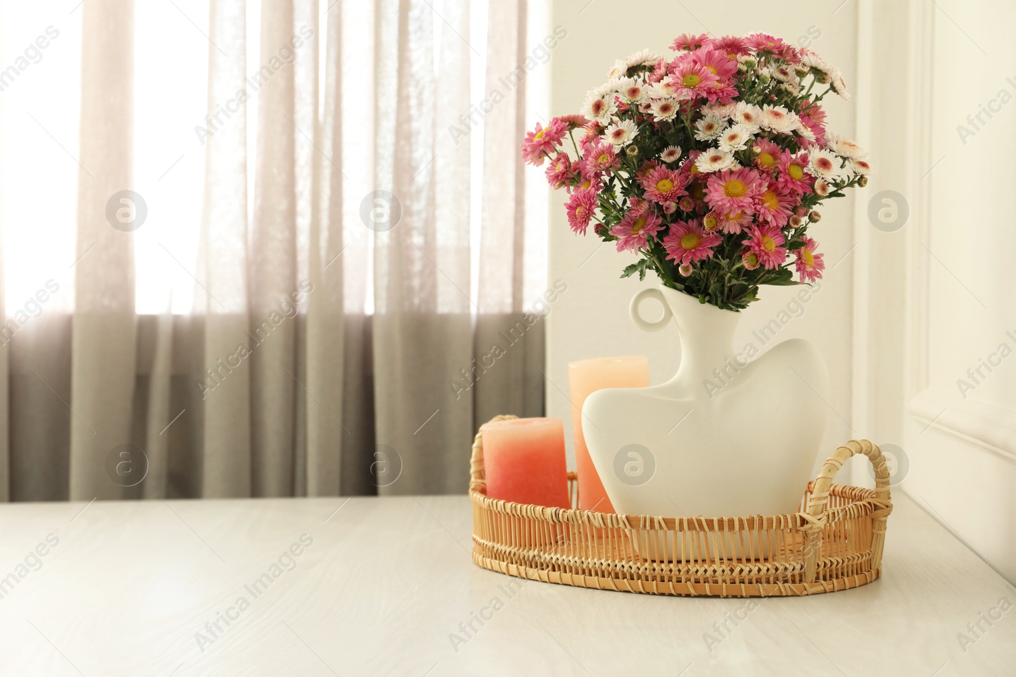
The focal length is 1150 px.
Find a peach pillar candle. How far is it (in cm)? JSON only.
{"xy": [580, 391], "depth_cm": 108.1}
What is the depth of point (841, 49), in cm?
140.0
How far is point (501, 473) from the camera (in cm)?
105.7
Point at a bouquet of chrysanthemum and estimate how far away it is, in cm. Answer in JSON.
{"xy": [705, 164], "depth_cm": 90.8}
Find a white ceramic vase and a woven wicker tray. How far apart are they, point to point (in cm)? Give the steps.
White ceramic vase: at (710, 422), depth ≈ 95.1 cm
Woven wicker tray: at (692, 541), depth ≈ 92.3 cm
Gap in the image plane ≈ 9.5 cm
Depth gap = 95.1 - 92.3 = 2.8 cm
Total distance = √(gap in the image plane² + depth gap²) = √(9.5² + 2.8²) = 9.9 cm
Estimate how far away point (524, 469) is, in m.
1.06
